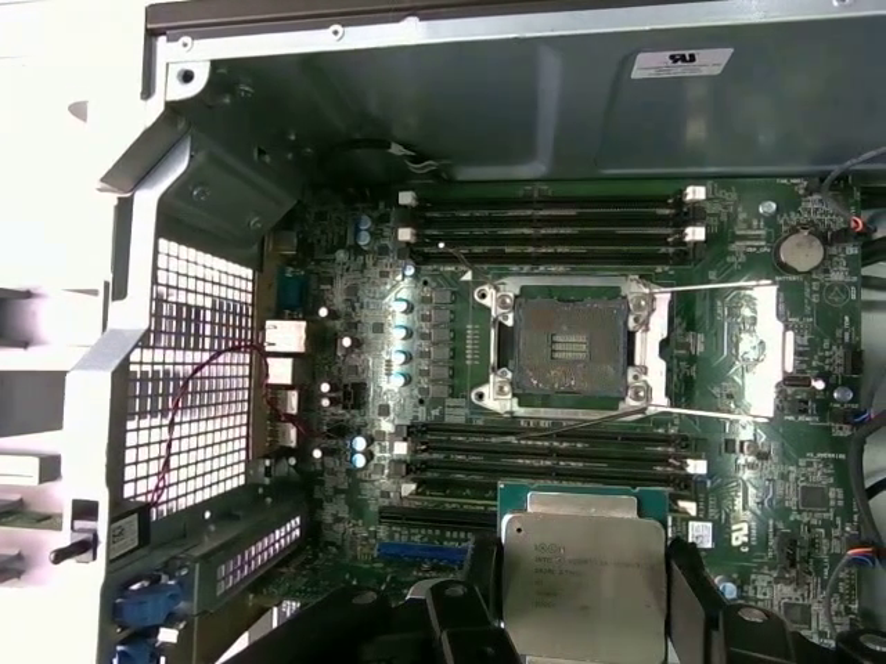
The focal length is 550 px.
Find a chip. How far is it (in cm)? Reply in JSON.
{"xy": [571, 342], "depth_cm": 24.1}
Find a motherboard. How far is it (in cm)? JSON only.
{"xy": [634, 335], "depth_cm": 23.7}
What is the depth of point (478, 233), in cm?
25.1
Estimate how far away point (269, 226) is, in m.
0.227
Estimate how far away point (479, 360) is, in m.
0.249
